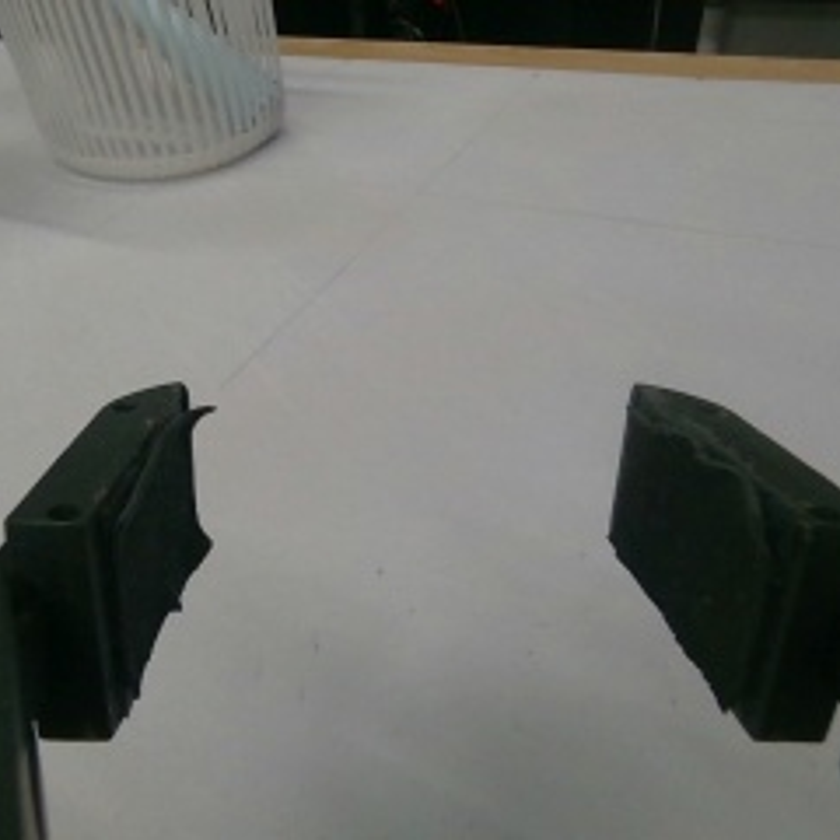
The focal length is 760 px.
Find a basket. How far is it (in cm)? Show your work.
Position in the image: (138, 82)
Edges: (26, 91), (281, 91)
Size in pixels = 281 - 26 = 255 px
Real size ~ 11.5 cm
Depth = focal length * real size / size in pixels = 760 * 11.5 / 255 = 34.3 cm
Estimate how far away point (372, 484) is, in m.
0.194
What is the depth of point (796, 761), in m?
0.134
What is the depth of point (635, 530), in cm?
9.8
